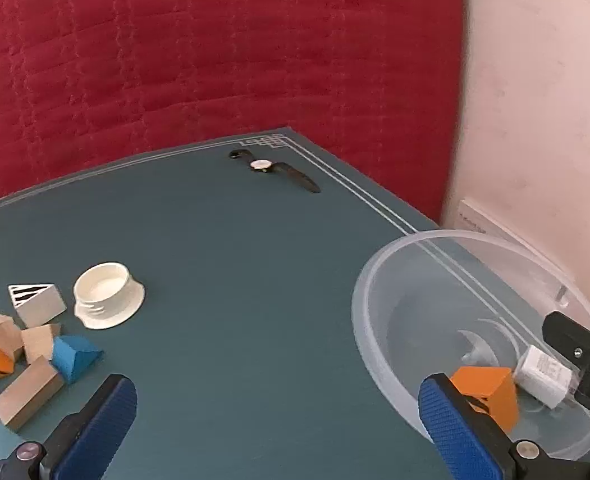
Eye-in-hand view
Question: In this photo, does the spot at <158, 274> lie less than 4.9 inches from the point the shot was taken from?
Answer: No.

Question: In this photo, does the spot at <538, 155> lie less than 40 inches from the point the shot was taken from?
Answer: Yes.

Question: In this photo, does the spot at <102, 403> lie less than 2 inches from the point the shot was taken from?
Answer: No.

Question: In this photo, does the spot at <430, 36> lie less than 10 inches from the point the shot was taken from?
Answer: No.

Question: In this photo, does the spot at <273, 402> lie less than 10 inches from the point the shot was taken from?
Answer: Yes.

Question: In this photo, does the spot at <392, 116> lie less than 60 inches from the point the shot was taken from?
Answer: Yes.

